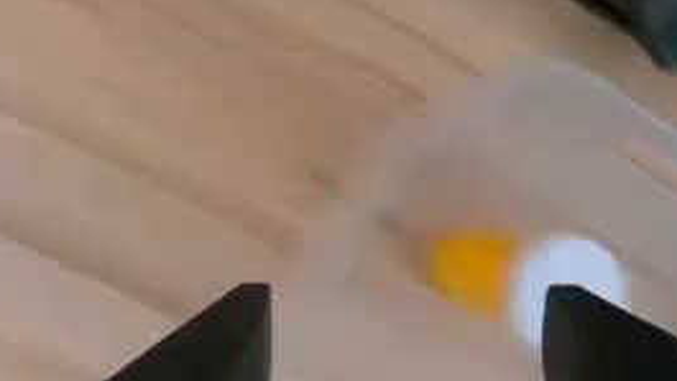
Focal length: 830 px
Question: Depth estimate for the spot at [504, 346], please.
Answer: Approximately 9.8 in.

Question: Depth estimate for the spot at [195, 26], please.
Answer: Approximately 8.8 in.

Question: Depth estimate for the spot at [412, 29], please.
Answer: Approximately 9.3 in.

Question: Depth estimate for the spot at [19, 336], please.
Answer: Approximately 8.6 in.

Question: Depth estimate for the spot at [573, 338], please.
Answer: Approximately 3.7 in.

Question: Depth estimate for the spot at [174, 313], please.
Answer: Approximately 9.0 in.

